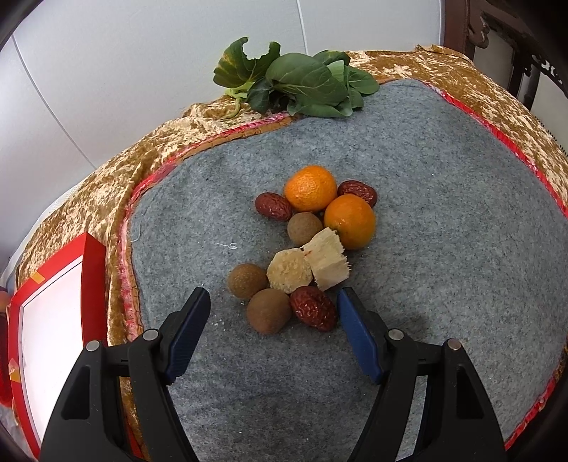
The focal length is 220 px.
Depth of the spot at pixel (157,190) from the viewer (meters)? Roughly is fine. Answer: About 0.17m from the camera.
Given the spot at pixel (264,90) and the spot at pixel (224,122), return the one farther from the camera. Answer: The spot at pixel (224,122) is further away.
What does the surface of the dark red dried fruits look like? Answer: Their skin is wrinkled and slightly shiny.
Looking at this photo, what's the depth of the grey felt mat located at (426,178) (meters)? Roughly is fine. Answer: It's about 0.14m away.
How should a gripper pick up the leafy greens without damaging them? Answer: Gently, with a light grip near the stems.
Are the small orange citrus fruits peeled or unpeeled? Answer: Unpeeled.
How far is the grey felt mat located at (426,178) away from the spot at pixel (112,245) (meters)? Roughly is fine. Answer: Estimated: 0.28m.
